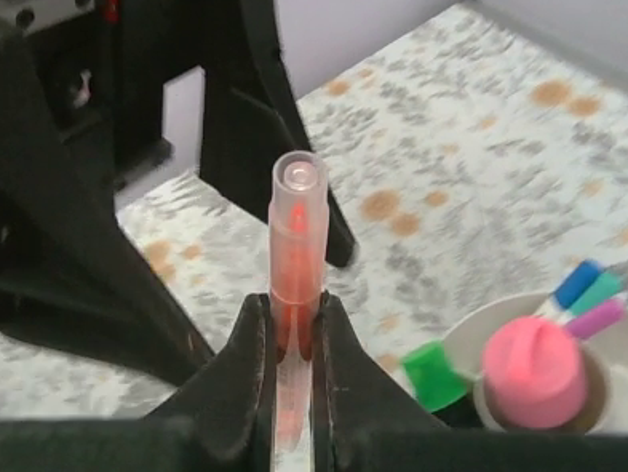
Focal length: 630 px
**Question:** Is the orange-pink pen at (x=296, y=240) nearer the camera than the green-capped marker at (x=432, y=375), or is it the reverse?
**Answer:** The orange-pink pen.

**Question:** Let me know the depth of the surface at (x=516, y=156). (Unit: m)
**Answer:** Approximately 0.581 metres.

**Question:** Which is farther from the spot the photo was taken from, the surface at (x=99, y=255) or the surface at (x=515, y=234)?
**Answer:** The surface at (x=515, y=234).

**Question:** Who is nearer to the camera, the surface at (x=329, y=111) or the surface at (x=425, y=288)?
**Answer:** The surface at (x=425, y=288).

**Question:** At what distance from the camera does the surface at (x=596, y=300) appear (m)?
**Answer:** Approximately 0.337 metres.

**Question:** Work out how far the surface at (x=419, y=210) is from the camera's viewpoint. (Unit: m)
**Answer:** Approximately 0.584 metres.

